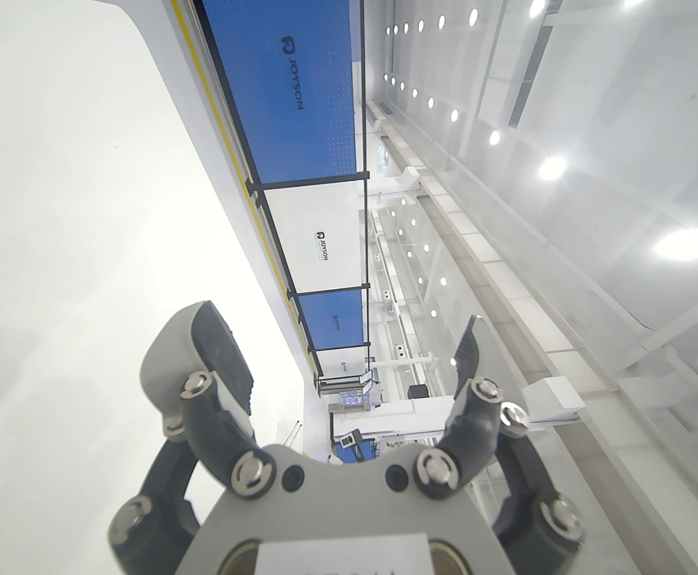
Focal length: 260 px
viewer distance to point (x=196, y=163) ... 1.2 ft
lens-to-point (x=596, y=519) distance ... 7.7 ft
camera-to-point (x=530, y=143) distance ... 10.2 ft
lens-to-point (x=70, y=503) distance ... 0.6 ft
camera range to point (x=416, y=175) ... 17.2 ft
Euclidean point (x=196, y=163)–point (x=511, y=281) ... 14.0 ft
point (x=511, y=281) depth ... 12.0 ft
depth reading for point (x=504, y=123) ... 11.3 ft
